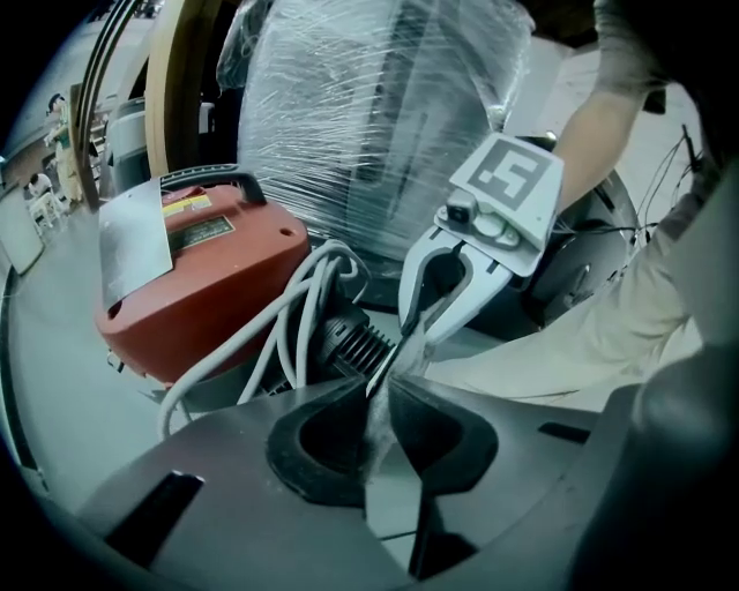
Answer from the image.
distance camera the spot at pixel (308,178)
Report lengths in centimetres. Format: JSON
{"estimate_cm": 33.0}
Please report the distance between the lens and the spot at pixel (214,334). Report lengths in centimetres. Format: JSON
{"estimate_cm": 7.7}
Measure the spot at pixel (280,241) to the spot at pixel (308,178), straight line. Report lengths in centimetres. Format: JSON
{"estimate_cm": 32.3}
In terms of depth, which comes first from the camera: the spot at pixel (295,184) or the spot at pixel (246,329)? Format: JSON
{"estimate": "spot at pixel (246,329)"}
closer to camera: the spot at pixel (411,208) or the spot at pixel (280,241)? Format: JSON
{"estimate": "spot at pixel (280,241)"}
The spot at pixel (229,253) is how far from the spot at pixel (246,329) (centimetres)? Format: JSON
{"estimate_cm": 4.9}
